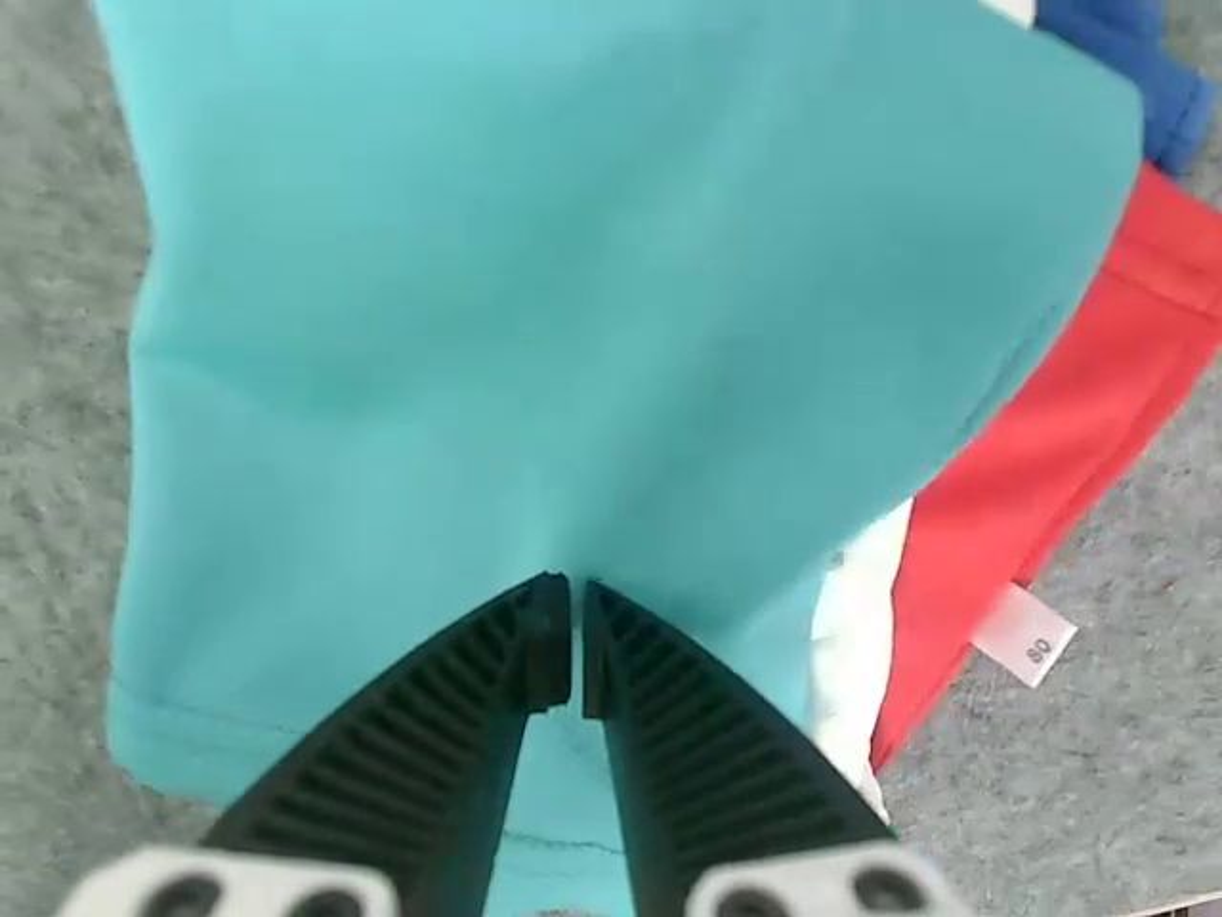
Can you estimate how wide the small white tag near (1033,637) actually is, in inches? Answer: Something like 0.7 in.
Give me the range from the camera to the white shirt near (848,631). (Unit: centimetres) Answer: Looks like 16.9 cm.
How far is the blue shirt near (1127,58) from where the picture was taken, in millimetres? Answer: Estimated at 171 mm.
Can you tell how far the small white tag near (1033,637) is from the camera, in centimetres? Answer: It's roughly 18.4 cm from the lens.
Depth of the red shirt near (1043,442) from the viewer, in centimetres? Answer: Roughly 17.5 cm from the viewpoint.
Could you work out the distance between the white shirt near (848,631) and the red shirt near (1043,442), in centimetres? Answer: Approximately 5.5 cm.
